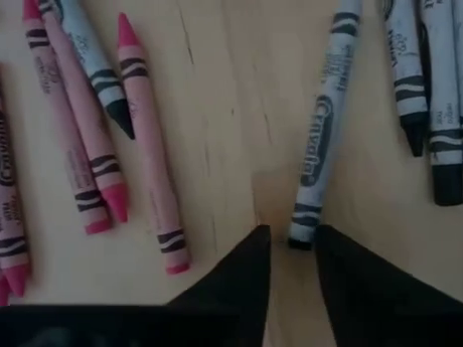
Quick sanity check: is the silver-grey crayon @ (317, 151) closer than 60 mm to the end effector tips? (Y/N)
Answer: Y
